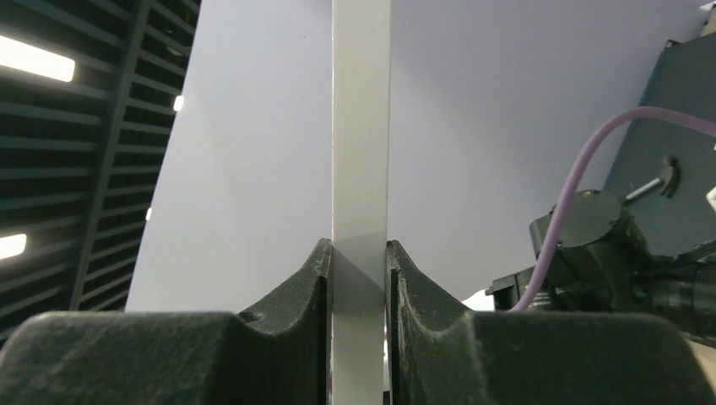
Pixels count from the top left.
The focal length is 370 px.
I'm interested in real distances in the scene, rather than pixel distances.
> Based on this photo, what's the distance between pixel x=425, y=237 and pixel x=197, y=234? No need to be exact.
50 centimetres.
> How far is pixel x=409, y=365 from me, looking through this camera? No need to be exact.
8 centimetres.
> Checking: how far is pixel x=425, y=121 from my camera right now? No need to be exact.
75 centimetres.
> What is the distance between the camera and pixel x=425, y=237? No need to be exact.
79 centimetres.
